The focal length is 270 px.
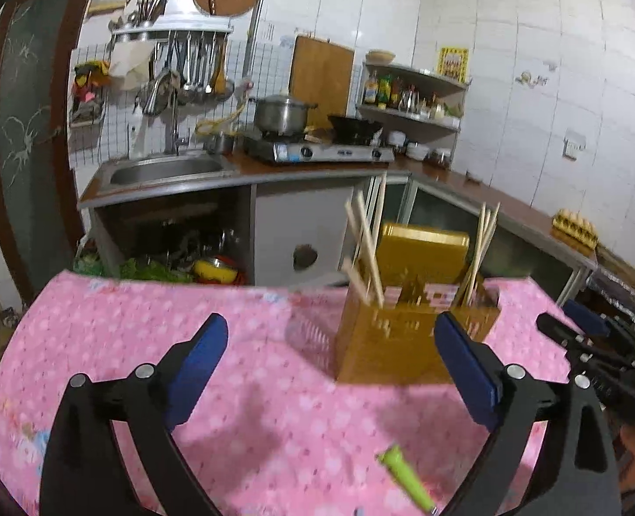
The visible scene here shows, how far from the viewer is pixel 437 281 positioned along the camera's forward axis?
0.293 metres

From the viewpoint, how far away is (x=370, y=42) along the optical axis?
1.379 m

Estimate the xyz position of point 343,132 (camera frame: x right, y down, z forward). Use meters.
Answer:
(0.131, -0.640, 1.277)

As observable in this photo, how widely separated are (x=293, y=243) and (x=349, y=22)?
1.455 metres

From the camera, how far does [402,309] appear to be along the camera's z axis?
8.64 inches

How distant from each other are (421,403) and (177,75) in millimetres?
1243

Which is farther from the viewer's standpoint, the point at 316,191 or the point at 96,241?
the point at 316,191

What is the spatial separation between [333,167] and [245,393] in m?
0.999

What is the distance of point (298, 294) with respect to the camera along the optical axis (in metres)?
0.409

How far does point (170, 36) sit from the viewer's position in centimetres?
74.6

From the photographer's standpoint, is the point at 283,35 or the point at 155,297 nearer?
the point at 155,297

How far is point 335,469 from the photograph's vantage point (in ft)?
0.640

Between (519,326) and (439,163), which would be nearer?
(519,326)

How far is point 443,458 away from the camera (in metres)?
0.200

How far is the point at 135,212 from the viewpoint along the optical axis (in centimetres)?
75.7

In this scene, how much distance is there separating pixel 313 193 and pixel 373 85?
3.346ft

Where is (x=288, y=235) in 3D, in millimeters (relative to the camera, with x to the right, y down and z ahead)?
(-126, -99, 1176)

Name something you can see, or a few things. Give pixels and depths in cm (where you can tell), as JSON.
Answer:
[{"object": "yellow perforated utensil holder", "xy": [399, 348], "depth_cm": 24.7}, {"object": "pink flowered tablecloth", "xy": [259, 405], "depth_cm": 24.6}, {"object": "lime-green handle", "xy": [406, 476]}]
